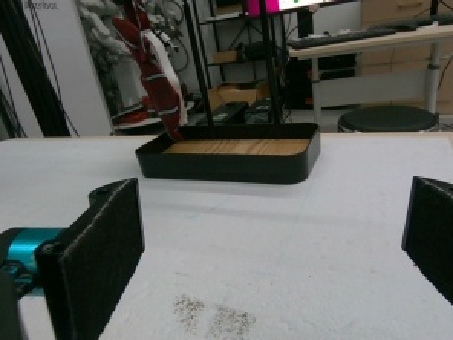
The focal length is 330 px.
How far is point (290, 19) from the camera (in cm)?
269.6
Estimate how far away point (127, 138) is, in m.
0.55
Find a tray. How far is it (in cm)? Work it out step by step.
Location: (215, 156)
Edges: (136, 153), (319, 153)
Apparent size = 319 − 136 = 183 px
Physical size ≈ 19.7 cm
Depth = focal length × physical size ÷ apparent size = 330 × 19.7 ÷ 183 = 35.5 cm
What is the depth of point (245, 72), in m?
3.13
